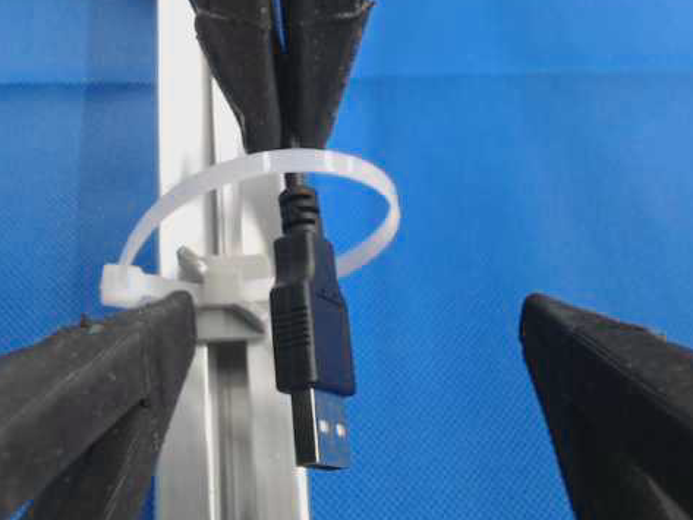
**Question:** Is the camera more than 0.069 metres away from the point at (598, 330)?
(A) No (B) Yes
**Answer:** B

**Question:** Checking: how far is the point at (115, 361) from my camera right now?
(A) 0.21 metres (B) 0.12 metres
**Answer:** B

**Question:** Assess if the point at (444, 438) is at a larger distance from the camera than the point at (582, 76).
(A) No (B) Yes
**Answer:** A

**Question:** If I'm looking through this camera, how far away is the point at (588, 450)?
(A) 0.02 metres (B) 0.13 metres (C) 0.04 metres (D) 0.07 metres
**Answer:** B

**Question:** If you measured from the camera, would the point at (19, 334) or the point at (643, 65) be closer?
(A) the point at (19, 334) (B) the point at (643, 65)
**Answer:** A

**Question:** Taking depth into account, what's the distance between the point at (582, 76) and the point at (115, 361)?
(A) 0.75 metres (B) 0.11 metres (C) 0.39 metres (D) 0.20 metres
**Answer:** D

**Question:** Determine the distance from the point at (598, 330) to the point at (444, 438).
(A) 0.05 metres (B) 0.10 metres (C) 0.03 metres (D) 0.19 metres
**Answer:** B

